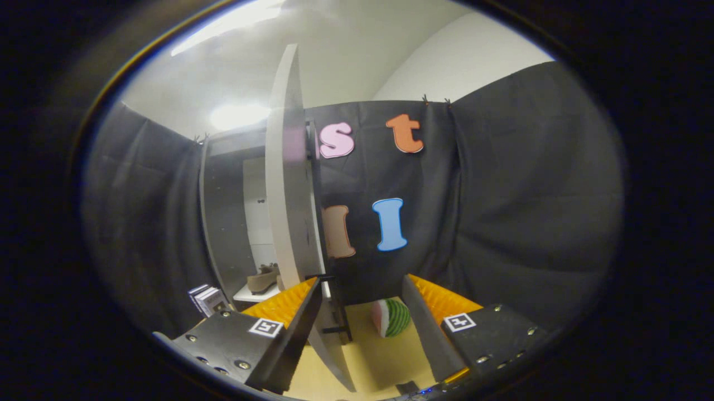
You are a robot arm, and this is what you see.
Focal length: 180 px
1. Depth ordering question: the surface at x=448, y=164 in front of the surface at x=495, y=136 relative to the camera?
no
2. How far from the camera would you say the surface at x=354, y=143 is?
approximately 91.0 cm
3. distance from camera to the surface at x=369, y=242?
approximately 92.8 cm
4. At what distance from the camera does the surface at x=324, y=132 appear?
approximately 89.4 cm
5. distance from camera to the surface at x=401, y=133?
approximately 91.1 cm
